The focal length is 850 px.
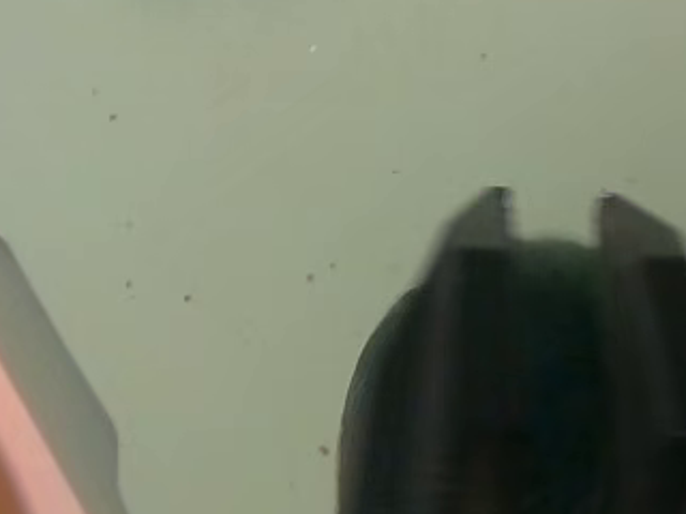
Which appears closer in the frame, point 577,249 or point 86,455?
point 577,249

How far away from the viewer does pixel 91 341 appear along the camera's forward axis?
25.4 cm

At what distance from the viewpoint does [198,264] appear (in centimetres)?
23.1

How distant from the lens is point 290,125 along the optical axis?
214mm

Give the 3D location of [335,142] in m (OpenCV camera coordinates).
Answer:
(-0.002, -0.028, 0.207)

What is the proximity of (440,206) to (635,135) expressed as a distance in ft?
0.155

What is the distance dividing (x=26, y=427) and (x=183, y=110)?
0.106 metres

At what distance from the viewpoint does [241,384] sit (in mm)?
225

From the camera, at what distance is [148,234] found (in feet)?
0.788

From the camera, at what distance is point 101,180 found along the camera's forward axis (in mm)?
249

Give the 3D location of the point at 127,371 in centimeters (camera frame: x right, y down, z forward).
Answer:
(-5.7, 3.1, 24.6)

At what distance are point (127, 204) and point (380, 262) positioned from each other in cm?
8.1

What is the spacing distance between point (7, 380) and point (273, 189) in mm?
109

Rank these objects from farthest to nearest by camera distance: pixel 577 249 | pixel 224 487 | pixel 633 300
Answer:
pixel 224 487 > pixel 577 249 > pixel 633 300

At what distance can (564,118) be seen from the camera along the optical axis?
0.575 ft

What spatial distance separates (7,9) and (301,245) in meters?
0.128

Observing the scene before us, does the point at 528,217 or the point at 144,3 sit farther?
the point at 144,3

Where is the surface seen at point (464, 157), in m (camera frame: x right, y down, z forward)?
(0.027, -0.022, 0.188)

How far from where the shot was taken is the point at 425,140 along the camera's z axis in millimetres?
194

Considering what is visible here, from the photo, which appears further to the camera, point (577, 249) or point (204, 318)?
point (204, 318)

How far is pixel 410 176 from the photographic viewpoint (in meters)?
0.196

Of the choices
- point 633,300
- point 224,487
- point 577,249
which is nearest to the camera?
point 633,300

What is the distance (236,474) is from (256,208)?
67mm
